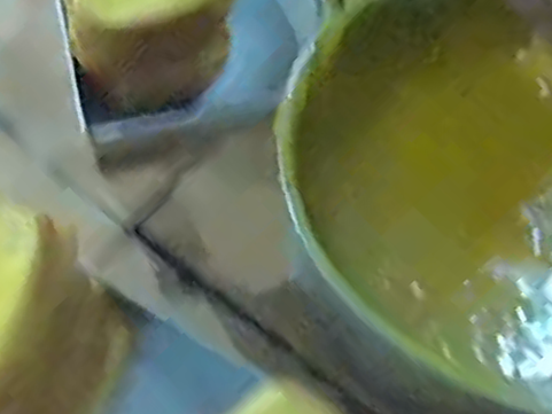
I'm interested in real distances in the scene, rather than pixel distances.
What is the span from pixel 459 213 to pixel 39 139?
36.8cm

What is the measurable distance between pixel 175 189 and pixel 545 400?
32.6 centimetres

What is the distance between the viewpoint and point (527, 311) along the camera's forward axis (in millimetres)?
487

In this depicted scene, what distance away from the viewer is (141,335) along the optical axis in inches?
22.39

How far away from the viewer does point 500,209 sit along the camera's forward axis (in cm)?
51.8

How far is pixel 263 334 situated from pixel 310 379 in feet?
0.158

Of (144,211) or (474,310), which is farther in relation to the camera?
(144,211)

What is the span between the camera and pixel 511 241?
1.667 ft

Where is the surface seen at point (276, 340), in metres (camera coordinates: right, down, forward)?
(-0.002, 0.102, 0.626)

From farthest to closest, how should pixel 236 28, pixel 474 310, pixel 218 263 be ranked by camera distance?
pixel 236 28, pixel 218 263, pixel 474 310

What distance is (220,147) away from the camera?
2.152 feet

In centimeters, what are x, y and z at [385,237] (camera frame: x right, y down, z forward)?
(6.3, 1.8, 49.3)

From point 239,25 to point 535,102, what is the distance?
33.5 cm

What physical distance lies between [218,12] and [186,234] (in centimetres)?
18.2

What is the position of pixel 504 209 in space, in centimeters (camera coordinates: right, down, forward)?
(13.8, 0.1, 51.8)

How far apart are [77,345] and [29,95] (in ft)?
0.915

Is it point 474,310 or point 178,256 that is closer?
point 474,310

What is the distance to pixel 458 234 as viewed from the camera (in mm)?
505

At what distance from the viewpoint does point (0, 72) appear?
2.394ft

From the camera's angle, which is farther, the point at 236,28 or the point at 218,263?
the point at 236,28

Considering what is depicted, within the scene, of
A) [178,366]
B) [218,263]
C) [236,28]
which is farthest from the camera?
[236,28]

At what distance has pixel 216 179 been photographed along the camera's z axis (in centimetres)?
65.5

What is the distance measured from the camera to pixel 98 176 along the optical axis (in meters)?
0.664
